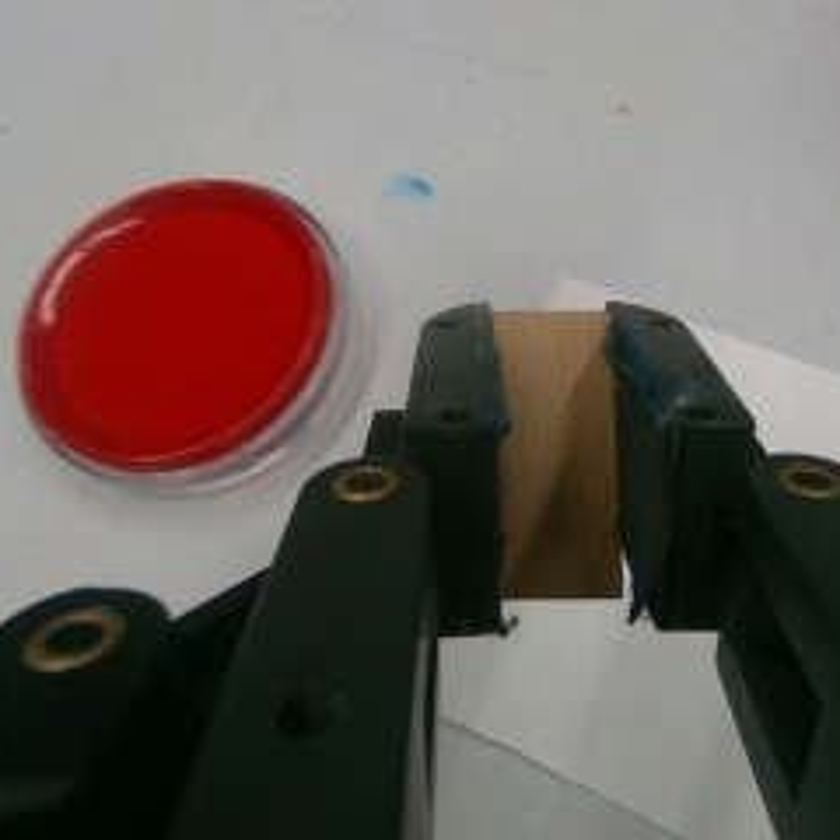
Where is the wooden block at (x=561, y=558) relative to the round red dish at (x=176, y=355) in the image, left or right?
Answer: right
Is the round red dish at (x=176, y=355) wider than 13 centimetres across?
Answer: no
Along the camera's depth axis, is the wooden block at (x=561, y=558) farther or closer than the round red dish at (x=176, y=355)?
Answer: closer
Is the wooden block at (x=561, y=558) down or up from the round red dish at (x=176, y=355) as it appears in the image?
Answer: down
